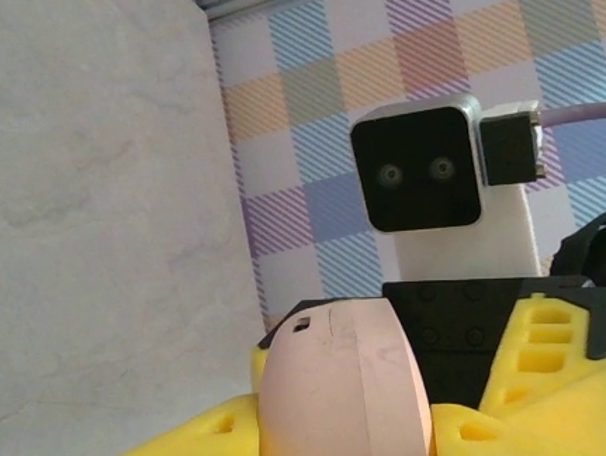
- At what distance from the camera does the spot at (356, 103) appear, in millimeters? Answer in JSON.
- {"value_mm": 792}
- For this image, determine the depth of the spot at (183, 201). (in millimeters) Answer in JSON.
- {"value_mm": 621}
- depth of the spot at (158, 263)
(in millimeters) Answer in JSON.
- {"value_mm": 547}
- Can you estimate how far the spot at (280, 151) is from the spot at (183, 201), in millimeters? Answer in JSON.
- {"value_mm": 240}
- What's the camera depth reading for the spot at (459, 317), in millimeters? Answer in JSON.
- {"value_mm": 179}
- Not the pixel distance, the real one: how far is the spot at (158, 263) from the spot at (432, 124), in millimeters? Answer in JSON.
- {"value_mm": 421}
